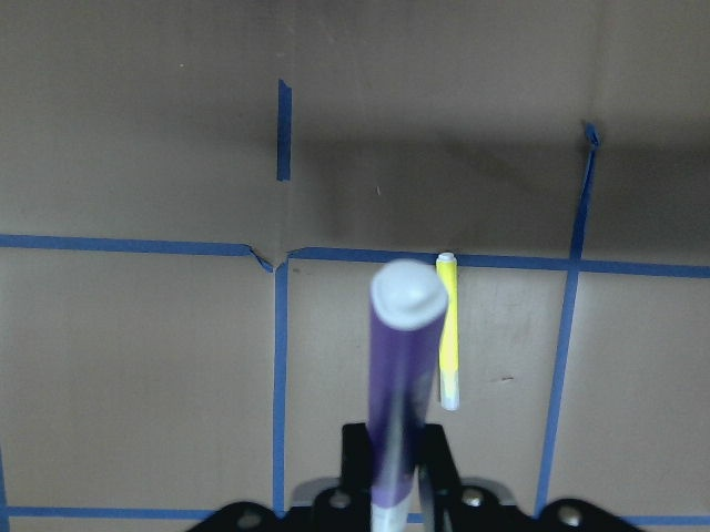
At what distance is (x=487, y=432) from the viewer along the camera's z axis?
448 millimetres

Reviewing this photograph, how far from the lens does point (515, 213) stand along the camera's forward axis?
1.343 ft

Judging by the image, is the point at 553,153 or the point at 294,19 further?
the point at 553,153

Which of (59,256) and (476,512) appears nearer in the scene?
(476,512)

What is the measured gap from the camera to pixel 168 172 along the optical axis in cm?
39.0

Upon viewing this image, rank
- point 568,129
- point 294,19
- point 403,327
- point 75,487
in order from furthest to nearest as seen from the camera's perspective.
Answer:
point 75,487 → point 568,129 → point 294,19 → point 403,327

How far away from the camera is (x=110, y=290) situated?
407mm

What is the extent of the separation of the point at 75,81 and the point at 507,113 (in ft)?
1.055

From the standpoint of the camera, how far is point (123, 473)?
17.33 inches

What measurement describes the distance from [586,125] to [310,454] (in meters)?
0.353

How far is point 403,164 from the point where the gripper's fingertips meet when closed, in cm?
27.4

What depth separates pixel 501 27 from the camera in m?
0.380

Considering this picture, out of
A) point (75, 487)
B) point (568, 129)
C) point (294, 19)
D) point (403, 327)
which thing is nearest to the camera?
point (403, 327)

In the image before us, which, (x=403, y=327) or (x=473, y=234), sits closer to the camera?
(x=403, y=327)

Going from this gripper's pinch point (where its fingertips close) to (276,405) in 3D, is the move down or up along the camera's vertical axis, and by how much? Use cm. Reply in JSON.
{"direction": "down", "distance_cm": 6.0}

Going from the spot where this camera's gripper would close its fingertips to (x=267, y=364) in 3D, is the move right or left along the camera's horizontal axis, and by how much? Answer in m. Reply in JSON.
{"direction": "left", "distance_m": 0.088}

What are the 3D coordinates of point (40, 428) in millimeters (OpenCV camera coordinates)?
(-267, 137, 428)

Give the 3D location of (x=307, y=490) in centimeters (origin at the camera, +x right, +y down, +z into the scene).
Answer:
(-4.6, 19.8, 45.1)

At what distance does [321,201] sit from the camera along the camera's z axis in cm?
40.0

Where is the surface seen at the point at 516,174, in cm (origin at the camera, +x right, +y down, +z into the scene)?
(12.3, -7.2, 40.3)

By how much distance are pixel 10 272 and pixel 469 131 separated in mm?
374

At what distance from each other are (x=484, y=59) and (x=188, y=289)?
0.290 meters

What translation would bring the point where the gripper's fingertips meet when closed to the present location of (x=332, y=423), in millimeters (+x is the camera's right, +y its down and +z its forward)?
(-35, 77, 279)

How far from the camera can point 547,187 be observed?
406mm

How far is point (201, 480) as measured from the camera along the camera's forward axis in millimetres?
445

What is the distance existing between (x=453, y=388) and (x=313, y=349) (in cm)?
12.1

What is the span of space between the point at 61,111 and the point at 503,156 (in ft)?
1.095
